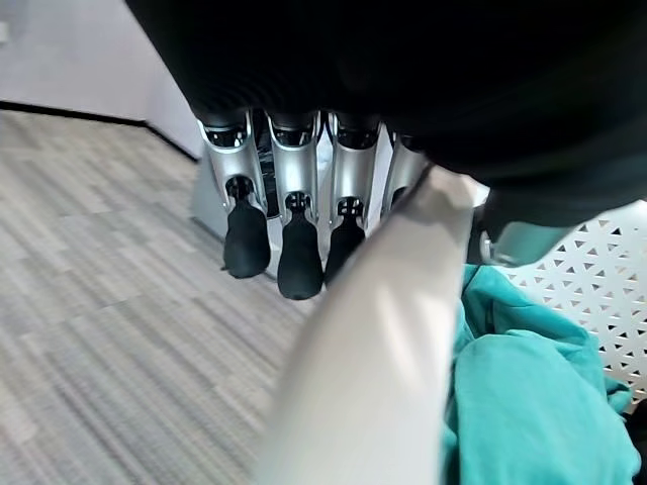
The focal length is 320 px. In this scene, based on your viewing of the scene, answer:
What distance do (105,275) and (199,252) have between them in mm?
361

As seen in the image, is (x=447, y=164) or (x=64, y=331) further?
(x=64, y=331)

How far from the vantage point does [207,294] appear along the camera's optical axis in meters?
1.111

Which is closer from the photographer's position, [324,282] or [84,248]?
[324,282]

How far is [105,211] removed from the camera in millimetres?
1257

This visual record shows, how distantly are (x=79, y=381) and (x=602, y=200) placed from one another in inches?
36.89

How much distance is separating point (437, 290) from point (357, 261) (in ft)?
0.061

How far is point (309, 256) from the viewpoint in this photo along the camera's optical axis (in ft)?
0.386

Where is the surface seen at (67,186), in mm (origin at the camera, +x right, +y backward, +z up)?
(-1072, -1289, 305)

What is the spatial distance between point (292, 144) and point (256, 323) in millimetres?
1049

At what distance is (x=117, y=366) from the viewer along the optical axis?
77.6 cm

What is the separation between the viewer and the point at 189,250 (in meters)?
1.285

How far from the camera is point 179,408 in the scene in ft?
2.475

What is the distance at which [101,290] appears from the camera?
937mm

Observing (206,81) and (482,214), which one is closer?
(206,81)

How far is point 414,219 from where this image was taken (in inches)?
3.18

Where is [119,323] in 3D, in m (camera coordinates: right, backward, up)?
(-0.578, -0.871, -0.173)

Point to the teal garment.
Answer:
(526, 405)
